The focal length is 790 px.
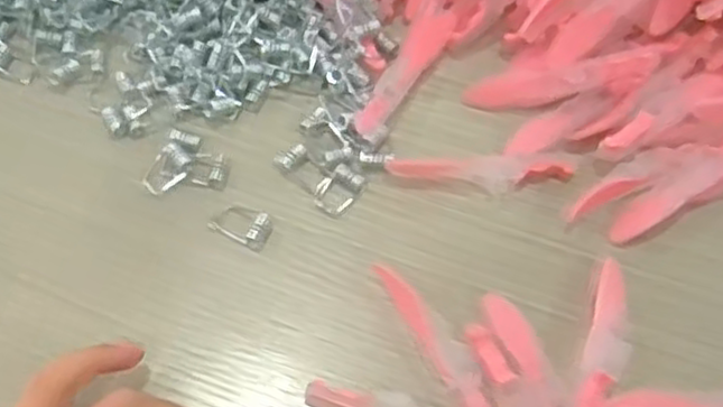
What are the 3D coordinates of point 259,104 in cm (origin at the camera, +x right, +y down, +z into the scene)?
(-4.9, -4.6, 36.5)

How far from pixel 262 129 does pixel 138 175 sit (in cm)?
6.1

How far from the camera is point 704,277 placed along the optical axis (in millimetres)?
343

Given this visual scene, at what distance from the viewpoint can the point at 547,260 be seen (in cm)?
34.2

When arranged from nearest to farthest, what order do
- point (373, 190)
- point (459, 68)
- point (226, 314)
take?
point (226, 314), point (373, 190), point (459, 68)

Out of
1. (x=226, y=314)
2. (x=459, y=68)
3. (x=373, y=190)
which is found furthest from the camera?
(x=459, y=68)

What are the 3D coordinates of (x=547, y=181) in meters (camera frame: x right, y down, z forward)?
(0.077, -0.009, 0.358)

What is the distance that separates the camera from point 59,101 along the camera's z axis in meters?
0.358

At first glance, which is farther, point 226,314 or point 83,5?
point 83,5

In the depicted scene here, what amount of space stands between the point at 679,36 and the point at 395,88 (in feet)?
0.430

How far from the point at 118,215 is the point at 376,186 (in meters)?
0.113

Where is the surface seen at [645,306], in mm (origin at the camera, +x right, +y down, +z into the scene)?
(109, 41, 333)

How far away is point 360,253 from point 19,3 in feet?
0.681

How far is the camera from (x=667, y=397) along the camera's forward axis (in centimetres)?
31.4

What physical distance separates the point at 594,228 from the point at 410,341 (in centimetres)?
9.5

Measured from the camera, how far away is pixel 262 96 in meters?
0.366

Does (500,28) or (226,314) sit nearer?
(226,314)

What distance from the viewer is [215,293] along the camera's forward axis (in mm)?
320

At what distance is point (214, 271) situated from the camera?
0.324 m

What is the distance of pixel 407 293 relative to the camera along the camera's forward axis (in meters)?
0.320

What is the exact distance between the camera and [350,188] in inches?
13.60

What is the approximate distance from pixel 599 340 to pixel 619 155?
0.288 ft

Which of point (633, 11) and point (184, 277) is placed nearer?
point (184, 277)
